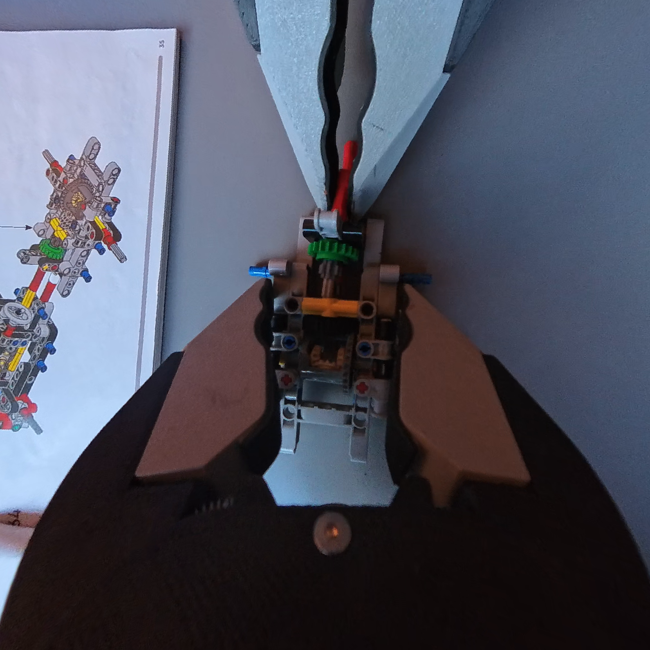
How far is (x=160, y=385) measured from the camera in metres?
0.083

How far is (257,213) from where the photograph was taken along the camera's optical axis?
0.527ft

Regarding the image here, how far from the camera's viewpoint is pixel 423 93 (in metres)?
0.097

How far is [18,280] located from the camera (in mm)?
171

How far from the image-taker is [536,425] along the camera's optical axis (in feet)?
0.231

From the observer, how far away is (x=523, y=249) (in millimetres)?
147

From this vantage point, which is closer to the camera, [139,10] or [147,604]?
[147,604]

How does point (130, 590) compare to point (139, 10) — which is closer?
point (130, 590)

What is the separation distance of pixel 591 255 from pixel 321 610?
0.177 m

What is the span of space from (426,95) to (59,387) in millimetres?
212

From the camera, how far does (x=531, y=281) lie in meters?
0.147

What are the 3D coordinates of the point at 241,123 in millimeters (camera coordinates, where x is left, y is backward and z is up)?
(42, -160, 105)

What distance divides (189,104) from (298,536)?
197 millimetres

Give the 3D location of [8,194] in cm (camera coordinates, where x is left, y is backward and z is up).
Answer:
(16.7, -17.1, 7.0)

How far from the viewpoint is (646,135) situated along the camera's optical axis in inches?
5.49

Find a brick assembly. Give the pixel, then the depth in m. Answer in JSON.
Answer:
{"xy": [332, 327], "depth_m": 0.141}

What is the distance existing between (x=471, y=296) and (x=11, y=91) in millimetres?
263
